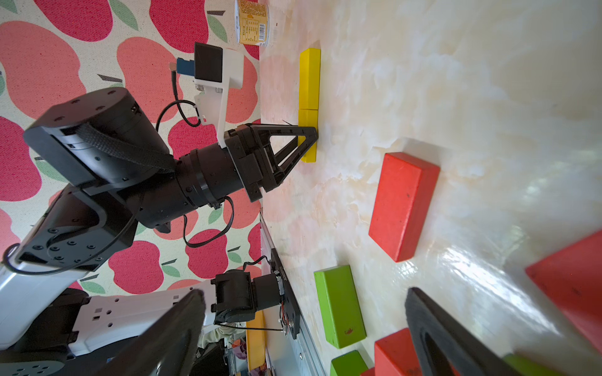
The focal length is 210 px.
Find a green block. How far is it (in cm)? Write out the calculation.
Location: (337, 296)
Edge pixels: (320, 311), (358, 303)
Span in the image = √((358 - 320)² + (311 - 303)²) = 39 px
Real span ≈ 3.8 cm
Depth = focal length · real span / span in the image = 210 · 3.8 / 39 = 20.5 cm
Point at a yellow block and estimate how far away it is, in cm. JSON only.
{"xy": [310, 55], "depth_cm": 23.4}
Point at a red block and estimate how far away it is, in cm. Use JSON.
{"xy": [408, 175], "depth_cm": 12.0}
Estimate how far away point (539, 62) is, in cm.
7.8
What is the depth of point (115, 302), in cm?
32.8
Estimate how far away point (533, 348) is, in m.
0.086
